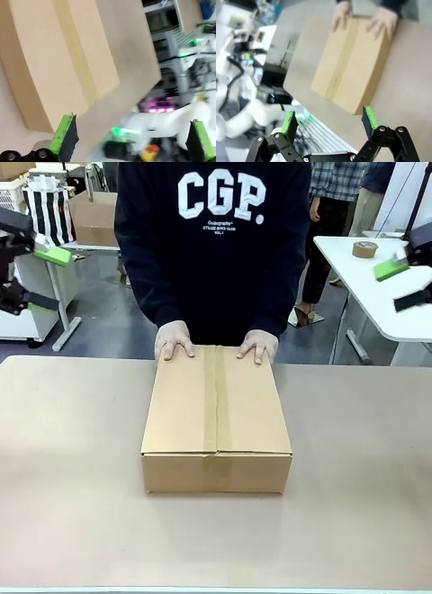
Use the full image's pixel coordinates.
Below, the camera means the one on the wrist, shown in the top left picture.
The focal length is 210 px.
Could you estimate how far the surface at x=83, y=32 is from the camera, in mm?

477

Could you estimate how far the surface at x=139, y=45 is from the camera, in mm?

891

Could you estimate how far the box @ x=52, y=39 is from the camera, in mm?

403

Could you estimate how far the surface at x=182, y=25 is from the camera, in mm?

1554

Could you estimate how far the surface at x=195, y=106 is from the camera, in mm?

813

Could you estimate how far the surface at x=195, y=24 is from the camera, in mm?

1893

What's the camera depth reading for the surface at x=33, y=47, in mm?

368

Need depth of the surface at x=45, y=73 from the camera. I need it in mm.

385

